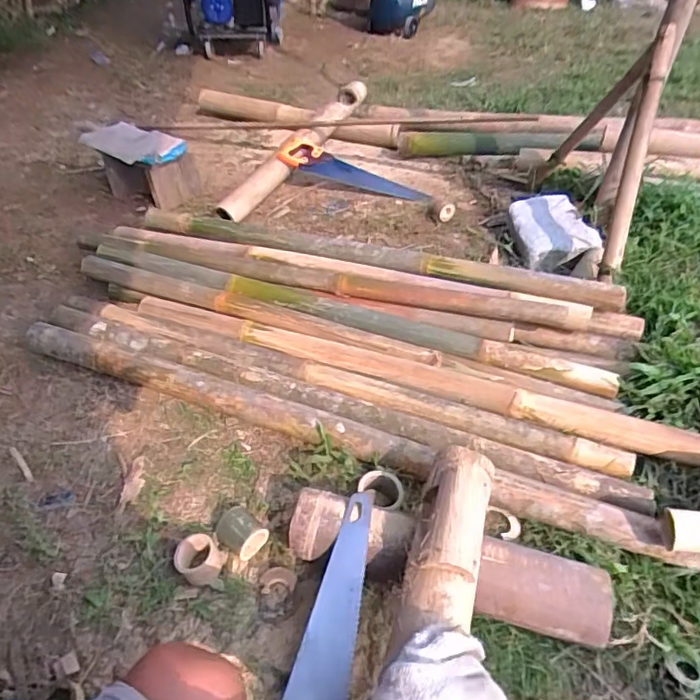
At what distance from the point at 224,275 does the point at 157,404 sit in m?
0.364

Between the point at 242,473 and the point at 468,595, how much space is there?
46.9 cm

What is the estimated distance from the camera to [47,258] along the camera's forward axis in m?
1.542

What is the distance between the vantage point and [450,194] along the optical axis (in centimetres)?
186.1

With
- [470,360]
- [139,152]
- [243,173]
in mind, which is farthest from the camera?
[243,173]

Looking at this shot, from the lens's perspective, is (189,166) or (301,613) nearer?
(301,613)

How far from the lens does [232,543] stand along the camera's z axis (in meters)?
0.849

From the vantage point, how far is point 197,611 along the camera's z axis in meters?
0.783

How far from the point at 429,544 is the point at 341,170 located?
1.396 m

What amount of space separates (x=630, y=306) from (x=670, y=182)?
1.653 feet

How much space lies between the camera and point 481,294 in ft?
3.856

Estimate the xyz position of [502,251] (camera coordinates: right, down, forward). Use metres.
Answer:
(0.424, -0.274, 1.515)

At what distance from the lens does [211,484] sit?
37.63 inches

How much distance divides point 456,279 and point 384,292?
0.168 m

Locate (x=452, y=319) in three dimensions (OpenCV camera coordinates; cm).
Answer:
(22.3, -6.7, 117.8)

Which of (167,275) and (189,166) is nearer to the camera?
(167,275)

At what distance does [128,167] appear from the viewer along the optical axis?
5.696 ft

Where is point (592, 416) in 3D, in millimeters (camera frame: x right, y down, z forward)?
(440, 120, 985)

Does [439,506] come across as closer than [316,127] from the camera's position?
Yes

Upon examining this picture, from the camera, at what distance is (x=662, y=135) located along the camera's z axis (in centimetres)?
156.4

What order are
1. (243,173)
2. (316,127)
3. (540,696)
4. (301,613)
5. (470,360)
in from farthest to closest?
(243,173)
(316,127)
(470,360)
(301,613)
(540,696)

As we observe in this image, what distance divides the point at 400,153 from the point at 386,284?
37.05 inches

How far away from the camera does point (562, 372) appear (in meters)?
1.069
